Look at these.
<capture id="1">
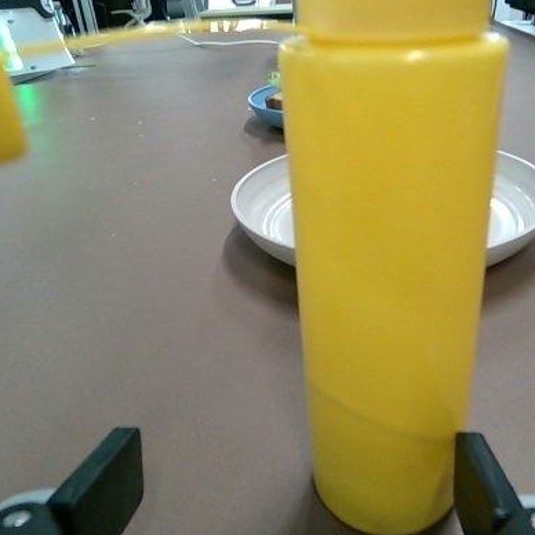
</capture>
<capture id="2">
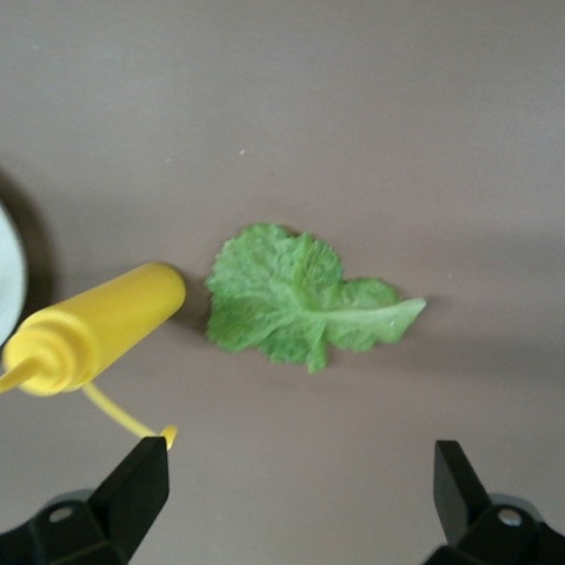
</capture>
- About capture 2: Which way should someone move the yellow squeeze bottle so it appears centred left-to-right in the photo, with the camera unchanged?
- Right.
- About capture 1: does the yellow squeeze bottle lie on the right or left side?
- Right.
